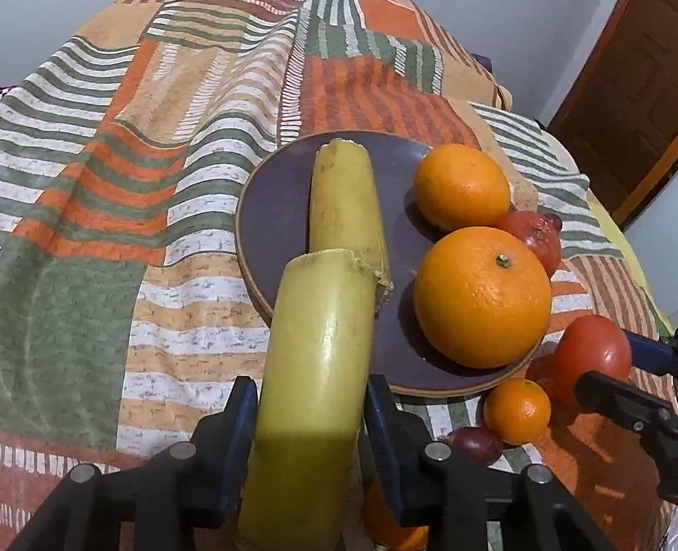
pixel (x=224, y=340) depth estimate: 14.8 cm
more distant: pixel (x=176, y=298) or pixel (x=365, y=514): pixel (x=176, y=298)
straight-line distance pixel (x=224, y=340) to pixel (x=444, y=265): 10.2 cm
